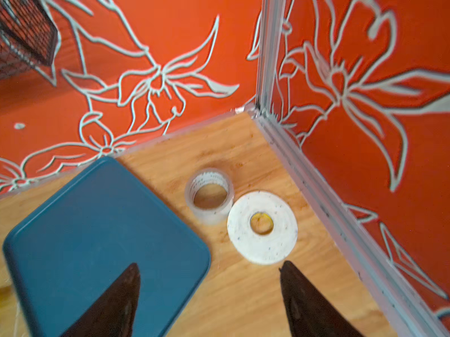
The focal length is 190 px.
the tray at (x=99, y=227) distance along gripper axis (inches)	9.0
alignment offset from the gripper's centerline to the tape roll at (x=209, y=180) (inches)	left 0.3; down 4.7
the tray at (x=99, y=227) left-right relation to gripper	left
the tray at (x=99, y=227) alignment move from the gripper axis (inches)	left 9.2; down 7.7
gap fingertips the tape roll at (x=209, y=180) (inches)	12.1
